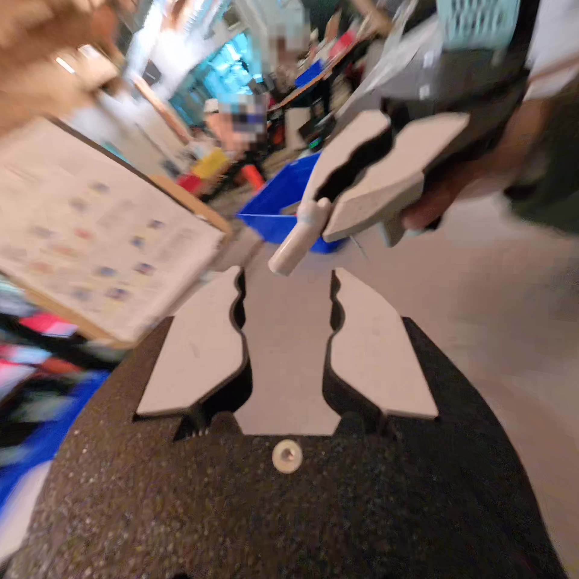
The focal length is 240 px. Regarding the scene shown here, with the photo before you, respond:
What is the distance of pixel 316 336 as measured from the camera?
1.135 ft

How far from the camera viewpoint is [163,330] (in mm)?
84

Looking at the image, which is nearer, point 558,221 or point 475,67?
point 475,67

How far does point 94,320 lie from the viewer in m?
0.421

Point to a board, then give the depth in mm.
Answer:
[94, 232], 462 mm

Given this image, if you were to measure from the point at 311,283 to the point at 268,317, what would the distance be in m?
0.099

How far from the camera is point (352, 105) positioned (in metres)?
0.173

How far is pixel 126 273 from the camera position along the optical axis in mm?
460

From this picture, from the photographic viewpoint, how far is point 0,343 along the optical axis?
1339 mm

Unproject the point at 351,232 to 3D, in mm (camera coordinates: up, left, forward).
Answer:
(31, -33, 132)

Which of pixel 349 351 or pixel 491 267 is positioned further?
pixel 491 267

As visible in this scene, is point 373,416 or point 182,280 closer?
point 373,416

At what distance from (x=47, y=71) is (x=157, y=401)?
711.3 centimetres

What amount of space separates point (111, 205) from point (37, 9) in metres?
4.828

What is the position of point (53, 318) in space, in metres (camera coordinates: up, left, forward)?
(-0.170, 1.370, 1.408)

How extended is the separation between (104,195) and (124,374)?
571 mm

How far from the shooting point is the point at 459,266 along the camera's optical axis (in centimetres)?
29.4

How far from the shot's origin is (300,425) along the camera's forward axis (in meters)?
0.274
